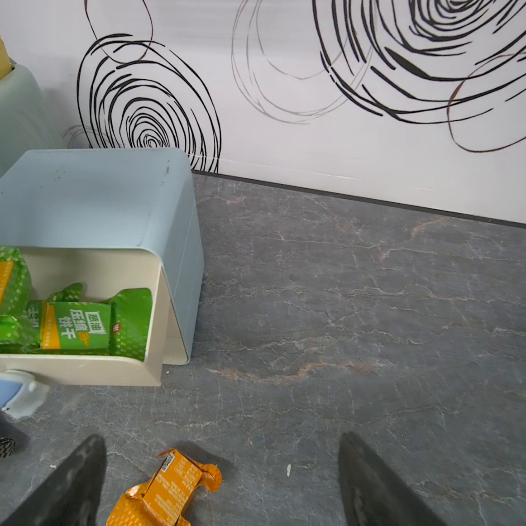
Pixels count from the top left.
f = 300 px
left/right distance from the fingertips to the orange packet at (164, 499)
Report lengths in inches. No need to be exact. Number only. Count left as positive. 2
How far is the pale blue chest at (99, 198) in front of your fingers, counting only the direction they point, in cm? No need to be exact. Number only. 18
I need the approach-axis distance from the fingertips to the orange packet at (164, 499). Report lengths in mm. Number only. 76
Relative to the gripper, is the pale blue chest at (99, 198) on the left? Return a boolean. true
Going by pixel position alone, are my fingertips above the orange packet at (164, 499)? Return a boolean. true
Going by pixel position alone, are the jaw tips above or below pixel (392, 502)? above
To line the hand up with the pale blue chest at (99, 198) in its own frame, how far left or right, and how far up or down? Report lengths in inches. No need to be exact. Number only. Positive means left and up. (4, 1)
